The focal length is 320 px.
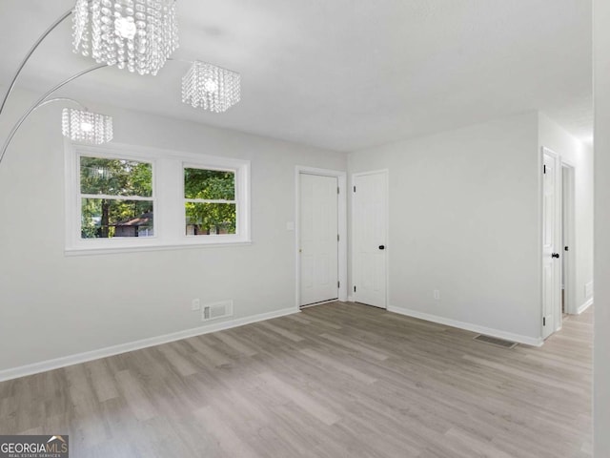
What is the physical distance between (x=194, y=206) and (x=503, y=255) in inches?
144

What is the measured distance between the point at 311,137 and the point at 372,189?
134 centimetres

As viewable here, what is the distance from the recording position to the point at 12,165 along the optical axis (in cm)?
279

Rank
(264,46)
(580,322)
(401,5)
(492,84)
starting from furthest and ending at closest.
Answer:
(580,322) → (492,84) → (264,46) → (401,5)

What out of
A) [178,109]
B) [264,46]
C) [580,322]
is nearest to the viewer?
[264,46]

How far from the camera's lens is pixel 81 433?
2057mm

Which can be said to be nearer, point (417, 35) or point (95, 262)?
point (417, 35)

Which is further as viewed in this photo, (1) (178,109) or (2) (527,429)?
(1) (178,109)

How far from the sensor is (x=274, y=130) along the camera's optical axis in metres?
4.11

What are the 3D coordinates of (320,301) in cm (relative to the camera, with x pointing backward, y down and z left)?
(-527, 119, -26)

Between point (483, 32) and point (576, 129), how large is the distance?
3.07 meters

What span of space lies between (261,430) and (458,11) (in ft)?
9.16

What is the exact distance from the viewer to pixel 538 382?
266 cm

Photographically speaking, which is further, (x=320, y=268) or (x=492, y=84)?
(x=320, y=268)

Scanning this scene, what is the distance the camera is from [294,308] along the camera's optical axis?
187 inches

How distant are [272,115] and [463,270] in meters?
2.96

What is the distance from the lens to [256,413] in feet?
7.41

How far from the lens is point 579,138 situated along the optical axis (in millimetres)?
4535

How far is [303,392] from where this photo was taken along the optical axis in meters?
2.53

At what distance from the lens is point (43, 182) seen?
2938 mm

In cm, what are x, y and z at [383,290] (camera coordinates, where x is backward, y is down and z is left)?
(-495, 95, -121)

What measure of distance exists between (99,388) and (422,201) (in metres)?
4.11

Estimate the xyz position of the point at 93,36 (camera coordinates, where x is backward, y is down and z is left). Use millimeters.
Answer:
(-1177, -702, 772)
